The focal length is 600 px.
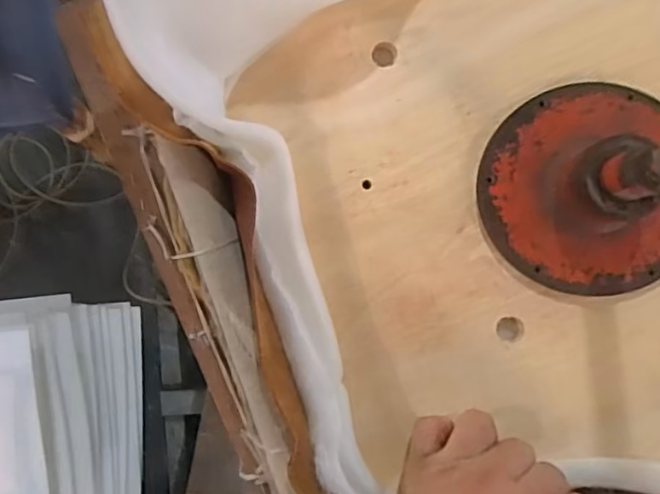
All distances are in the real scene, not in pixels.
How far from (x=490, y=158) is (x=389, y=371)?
0.17 metres

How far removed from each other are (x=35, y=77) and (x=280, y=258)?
645 mm

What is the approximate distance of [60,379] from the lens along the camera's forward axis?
975mm

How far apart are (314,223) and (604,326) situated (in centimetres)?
21.0

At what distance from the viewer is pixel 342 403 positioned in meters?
0.41

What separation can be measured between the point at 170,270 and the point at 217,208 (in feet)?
0.29

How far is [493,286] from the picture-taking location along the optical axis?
45.9 cm

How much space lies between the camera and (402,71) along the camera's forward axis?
0.46 m

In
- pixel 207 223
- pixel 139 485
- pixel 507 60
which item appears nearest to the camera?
pixel 207 223

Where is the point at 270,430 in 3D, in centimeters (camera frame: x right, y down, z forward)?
(-4.4, 12.9, 42.1)

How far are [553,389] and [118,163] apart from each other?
37.3 centimetres

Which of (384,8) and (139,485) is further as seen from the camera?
(139,485)

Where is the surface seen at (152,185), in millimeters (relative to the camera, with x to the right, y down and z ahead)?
(-151, -52, 482)

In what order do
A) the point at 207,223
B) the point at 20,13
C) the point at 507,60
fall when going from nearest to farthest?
1. the point at 207,223
2. the point at 507,60
3. the point at 20,13

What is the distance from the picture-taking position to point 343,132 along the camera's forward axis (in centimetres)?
46.0

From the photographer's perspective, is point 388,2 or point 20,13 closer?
point 388,2

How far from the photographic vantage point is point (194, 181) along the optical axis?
1.390 feet

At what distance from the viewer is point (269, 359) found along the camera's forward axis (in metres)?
0.41

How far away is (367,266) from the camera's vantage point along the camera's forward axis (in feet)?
1.50

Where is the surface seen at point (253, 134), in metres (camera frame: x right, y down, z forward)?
(-0.057, -0.081, 0.423)

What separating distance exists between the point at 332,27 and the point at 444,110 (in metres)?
0.10

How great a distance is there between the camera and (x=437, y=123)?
464 mm

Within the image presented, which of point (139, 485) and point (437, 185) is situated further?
point (139, 485)
